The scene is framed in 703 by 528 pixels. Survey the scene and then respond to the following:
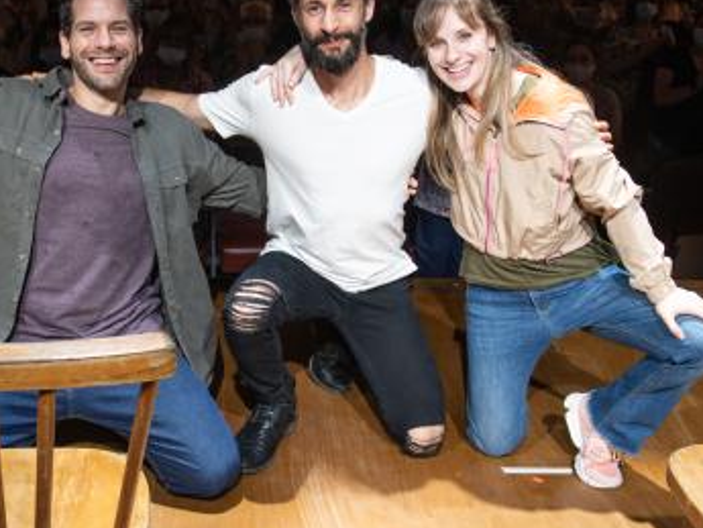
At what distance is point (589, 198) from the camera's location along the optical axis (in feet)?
8.60

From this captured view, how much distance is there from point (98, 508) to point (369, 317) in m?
1.18

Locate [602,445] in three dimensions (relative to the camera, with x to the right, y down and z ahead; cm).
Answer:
(57, 41, 276)

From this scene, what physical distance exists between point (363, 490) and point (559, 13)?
443cm

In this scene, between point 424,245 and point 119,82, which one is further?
point 424,245

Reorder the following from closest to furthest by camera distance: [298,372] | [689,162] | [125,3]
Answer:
1. [125,3]
2. [298,372]
3. [689,162]

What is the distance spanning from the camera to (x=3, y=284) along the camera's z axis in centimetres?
246

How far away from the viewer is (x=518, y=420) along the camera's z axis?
283cm

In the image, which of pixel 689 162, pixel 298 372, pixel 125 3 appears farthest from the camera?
pixel 689 162

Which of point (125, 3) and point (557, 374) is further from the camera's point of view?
point (557, 374)

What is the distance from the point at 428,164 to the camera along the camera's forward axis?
9.12 ft

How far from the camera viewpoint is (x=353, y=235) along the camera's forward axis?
2799 millimetres

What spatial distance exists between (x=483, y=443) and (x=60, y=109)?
4.04ft

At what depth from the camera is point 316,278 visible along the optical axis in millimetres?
2838

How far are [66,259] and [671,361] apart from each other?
4.33 feet

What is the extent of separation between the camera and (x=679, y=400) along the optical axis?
9.54ft

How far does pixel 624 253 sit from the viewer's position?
2.63 m

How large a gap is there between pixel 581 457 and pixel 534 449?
0.15 m

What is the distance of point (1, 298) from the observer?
96.9 inches

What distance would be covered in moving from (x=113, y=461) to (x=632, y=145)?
3889 millimetres

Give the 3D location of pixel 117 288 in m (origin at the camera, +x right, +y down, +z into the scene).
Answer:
(-0.51, 0.05, 2.57)

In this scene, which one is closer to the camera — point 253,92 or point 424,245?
point 253,92

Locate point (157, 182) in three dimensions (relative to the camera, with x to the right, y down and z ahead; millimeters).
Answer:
(-418, -175, 2558)
